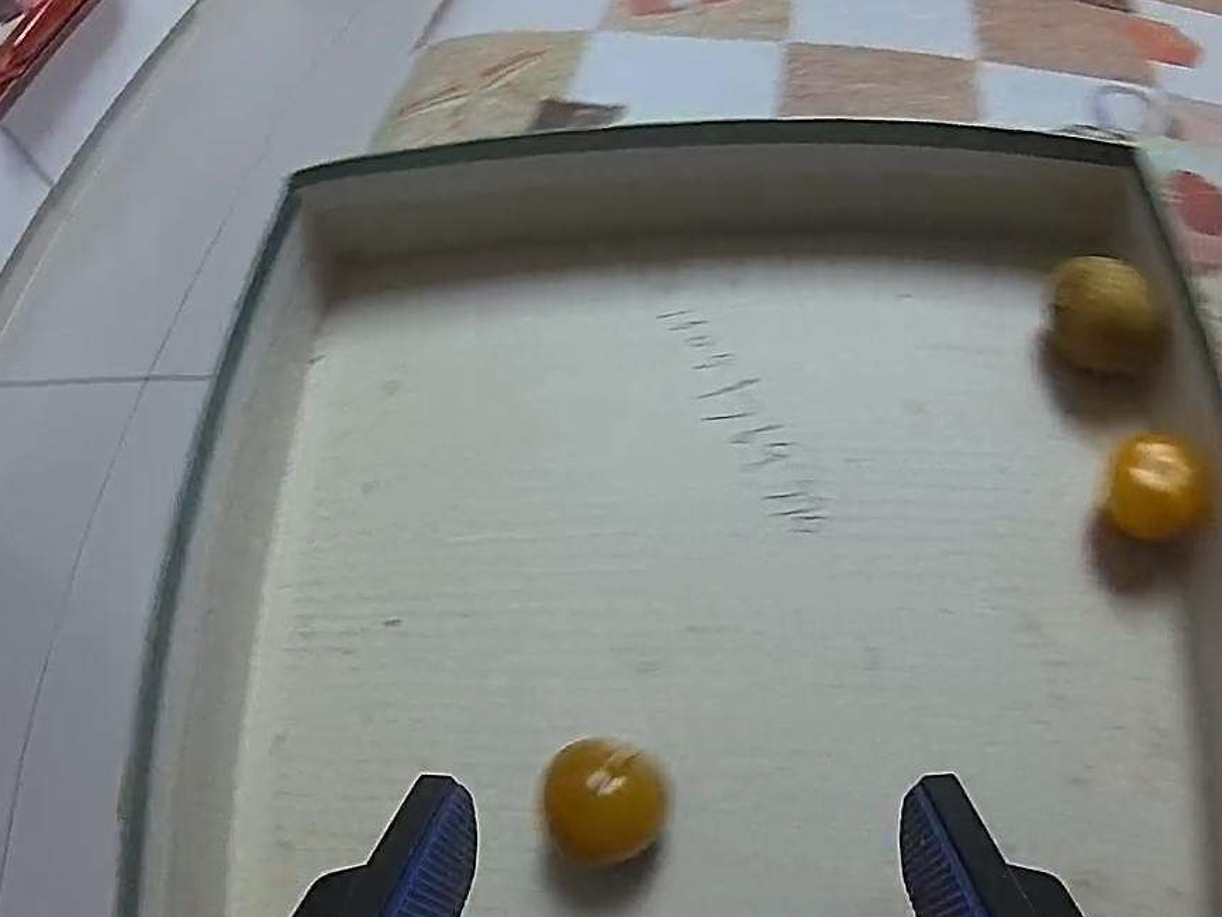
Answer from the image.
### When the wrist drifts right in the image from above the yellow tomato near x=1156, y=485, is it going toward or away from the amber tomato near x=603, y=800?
away from

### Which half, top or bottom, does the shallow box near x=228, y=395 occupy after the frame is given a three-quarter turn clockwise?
bottom

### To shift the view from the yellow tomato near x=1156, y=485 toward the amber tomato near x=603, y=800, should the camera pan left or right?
left

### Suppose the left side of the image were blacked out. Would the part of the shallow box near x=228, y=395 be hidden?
yes

